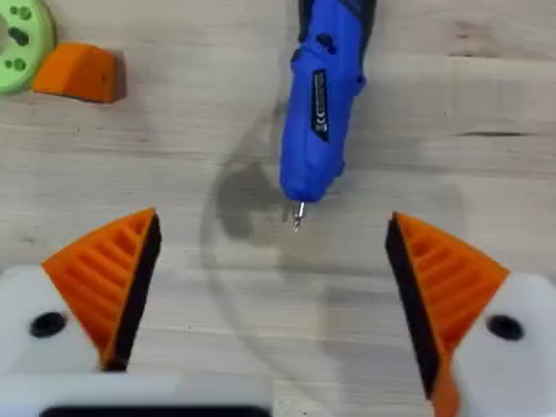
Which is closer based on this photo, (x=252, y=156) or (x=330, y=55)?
(x=330, y=55)

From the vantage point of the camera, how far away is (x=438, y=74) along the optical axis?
37.2 cm

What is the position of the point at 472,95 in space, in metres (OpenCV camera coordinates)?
(0.151, -0.089, 0.374)

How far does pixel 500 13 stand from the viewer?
0.37m

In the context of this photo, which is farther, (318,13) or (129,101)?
(129,101)

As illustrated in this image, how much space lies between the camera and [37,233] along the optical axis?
394 mm

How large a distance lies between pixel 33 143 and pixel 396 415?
0.38 metres

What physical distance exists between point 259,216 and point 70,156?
0.16m

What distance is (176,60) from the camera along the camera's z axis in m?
0.37

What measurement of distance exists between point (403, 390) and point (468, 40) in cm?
29.0

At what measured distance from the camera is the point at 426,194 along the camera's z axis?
1.266 ft

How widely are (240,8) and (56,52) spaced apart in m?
0.14

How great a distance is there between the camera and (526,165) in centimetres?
38.2

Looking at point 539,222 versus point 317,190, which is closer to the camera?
point 317,190

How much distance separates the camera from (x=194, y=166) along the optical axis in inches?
15.13

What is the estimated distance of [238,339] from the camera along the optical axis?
15.98 inches

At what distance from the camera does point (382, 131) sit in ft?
1.24

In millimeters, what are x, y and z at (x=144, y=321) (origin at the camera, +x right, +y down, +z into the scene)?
(-114, 96, 404)

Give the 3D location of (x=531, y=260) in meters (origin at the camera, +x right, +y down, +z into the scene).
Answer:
(0.205, 0.042, 0.393)

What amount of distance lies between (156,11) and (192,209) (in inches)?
6.29

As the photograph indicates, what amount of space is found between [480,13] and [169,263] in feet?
1.03
